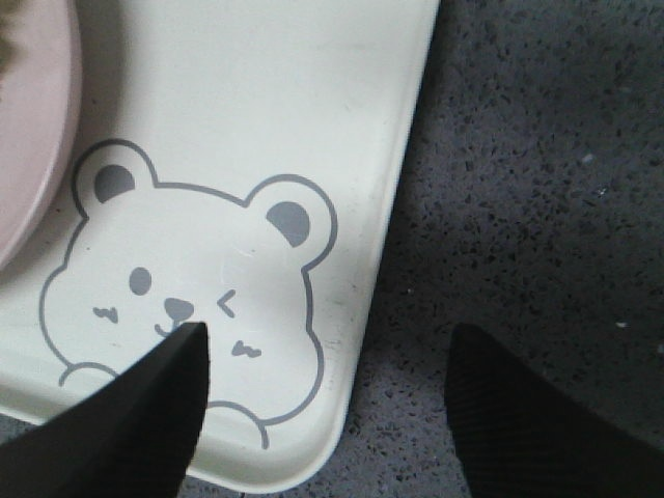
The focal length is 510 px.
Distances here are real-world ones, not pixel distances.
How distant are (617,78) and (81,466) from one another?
173mm

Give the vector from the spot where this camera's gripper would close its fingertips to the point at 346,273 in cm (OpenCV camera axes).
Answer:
(0.6, -1.6, 6.2)

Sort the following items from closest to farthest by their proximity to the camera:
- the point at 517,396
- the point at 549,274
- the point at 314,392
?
1. the point at 517,396
2. the point at 549,274
3. the point at 314,392

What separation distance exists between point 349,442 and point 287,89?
13.0 cm

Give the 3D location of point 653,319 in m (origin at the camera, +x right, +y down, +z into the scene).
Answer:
(0.101, 0.027, 0.162)

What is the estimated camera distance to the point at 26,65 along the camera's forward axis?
0.667 feet

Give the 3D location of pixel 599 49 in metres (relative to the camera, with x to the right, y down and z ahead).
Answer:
(0.084, -0.058, 0.162)

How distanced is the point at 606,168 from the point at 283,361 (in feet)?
0.416

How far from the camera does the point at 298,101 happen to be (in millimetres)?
184

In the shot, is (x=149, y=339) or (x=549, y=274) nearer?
(x=549, y=274)

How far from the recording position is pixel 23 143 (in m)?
0.204

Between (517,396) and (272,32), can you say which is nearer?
(517,396)

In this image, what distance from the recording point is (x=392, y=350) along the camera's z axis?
183 mm

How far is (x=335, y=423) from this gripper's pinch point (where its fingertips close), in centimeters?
6.8

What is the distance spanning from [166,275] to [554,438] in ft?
0.510

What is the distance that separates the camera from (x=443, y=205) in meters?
0.173

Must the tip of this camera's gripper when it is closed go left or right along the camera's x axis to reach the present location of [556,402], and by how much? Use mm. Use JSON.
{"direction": "right", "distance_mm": 37}

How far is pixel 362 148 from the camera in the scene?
0.179 m

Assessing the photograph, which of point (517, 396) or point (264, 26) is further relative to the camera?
point (264, 26)

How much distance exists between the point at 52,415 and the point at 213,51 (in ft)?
0.515

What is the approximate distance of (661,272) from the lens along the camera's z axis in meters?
0.162

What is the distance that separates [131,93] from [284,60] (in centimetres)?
6.2

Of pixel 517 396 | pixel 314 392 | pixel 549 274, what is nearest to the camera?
pixel 517 396

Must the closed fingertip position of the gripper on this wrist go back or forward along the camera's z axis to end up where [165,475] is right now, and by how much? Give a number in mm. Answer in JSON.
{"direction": "back", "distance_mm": 30}

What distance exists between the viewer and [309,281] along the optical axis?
186 millimetres

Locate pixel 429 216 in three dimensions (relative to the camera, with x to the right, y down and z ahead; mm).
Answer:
(33, -6, 174)

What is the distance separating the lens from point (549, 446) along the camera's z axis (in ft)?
0.237
